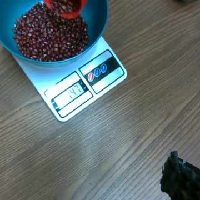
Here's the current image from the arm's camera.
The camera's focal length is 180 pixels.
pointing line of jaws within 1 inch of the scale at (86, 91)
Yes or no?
no
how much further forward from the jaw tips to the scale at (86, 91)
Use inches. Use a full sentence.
The approach depth from the fingertips to the scale at (86, 91) is about 8.7 inches.
